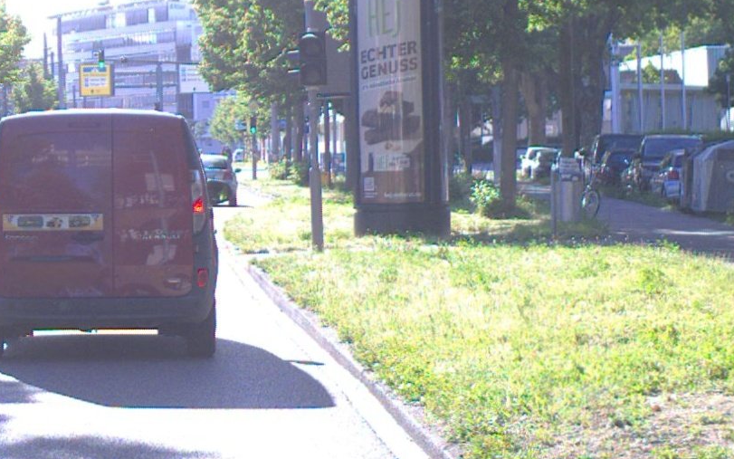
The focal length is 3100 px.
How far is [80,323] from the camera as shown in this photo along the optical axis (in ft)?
69.3

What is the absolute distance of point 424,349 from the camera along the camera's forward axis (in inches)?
806

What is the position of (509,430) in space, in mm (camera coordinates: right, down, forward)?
(677, 953, 14887)

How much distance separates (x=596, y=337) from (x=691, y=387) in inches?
160

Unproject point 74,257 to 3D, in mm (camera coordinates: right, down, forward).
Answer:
(-1991, 189, 21091)

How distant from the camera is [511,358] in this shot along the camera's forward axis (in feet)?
63.8

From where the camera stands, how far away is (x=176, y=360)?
2177 cm

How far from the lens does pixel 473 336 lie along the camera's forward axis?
70.6ft

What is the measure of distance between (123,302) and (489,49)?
34.9 metres

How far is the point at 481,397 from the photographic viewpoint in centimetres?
1649

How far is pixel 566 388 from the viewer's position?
16.7m

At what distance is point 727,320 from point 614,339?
1.73m

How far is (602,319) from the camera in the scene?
22341 mm

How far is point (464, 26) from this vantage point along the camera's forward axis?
48765mm

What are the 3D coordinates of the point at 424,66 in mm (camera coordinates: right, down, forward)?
(895, -2530, 48584)

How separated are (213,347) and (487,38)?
31021 millimetres

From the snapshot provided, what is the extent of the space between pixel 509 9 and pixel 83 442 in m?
37.1
